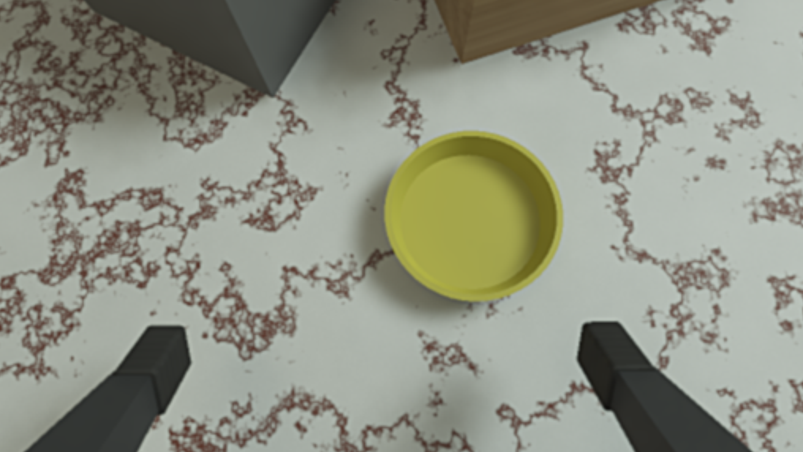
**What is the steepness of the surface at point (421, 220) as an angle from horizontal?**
0°

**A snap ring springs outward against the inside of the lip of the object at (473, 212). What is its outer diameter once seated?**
0.05 m

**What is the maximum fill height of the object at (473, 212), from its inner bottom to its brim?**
0.01 m

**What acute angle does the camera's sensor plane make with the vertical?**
75°

